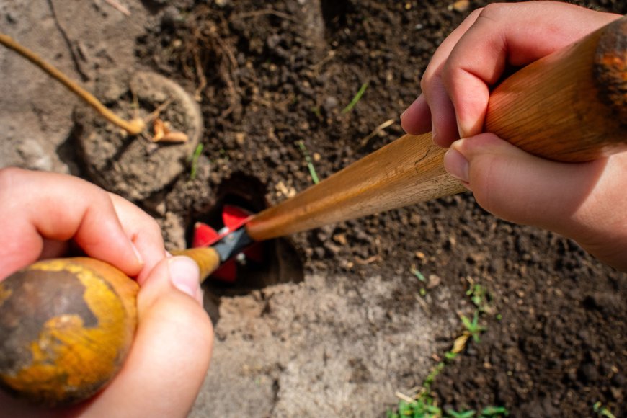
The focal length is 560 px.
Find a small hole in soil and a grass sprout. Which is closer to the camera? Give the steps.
Small hole in soil: at (268, 251), depth ≈ 58.8 cm
Grass sprout: at (308, 161), depth ≈ 52.4 cm
Comparison: 52.4 < 58.8
Closer to the camera: grass sprout
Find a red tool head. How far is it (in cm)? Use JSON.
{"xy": [214, 236], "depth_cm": 55.0}
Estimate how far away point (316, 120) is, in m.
0.525
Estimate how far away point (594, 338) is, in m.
0.485
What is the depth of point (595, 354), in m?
0.480
